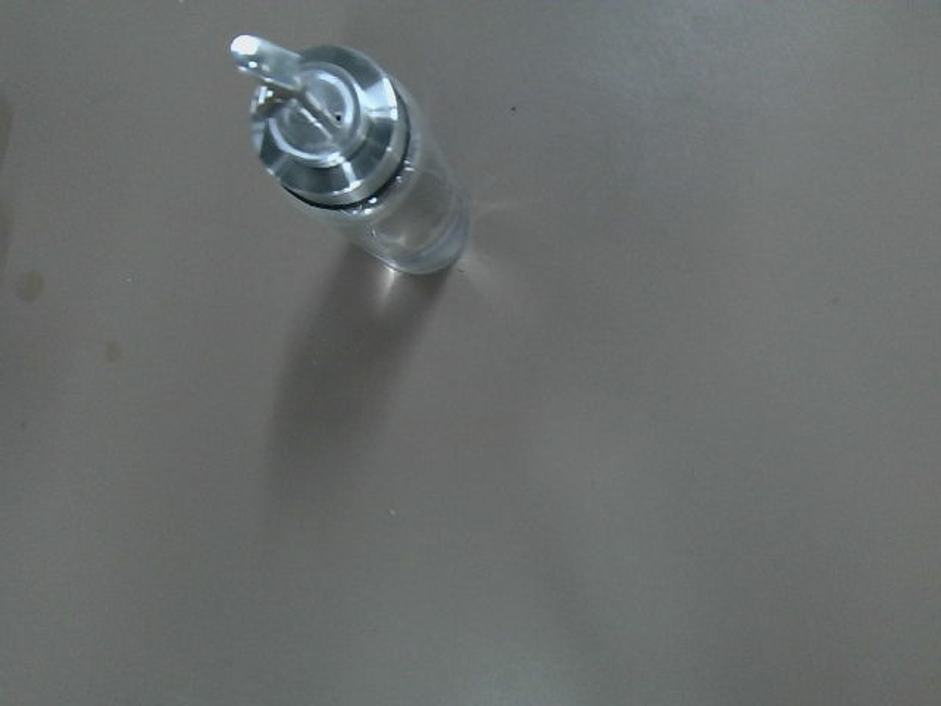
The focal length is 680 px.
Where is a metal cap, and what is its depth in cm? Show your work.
Location: (328, 111)
Edge pixels: (252, 130), (397, 95)
Size in pixels = √((397 - 252)² + (130 - 95)²) = 149 px
Real size ≈ 4.9 cm
Depth = focal length × real size / size in pixels = 680 × 4.9 / 149 = 22.4 cm
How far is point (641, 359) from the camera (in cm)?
37.0
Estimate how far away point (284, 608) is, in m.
0.386
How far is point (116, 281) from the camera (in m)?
0.397
